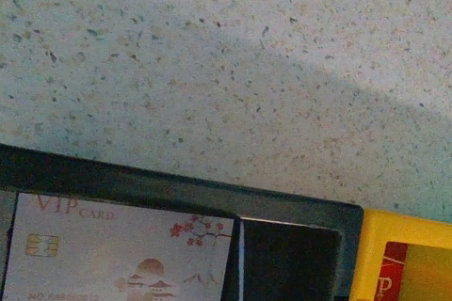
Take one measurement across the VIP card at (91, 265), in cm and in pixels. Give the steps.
True size ~ 9.4 cm
Endpoints: (8, 255), (222, 283)
Size in pixels = sqrt((222 - 8)**2 + (283 - 255)**2) = 216 px
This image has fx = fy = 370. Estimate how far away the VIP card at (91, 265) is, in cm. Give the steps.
Depth = focal length * true size / size in pixels = 370 * 9.4 / 216 = 16.1 cm
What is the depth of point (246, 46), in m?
0.19
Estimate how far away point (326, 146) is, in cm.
21.3
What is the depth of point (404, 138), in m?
0.24
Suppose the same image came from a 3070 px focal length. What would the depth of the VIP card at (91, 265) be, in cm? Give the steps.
Depth = focal length * true size / size in pixels = 3070 * 9.4 / 216 = 133.6 cm
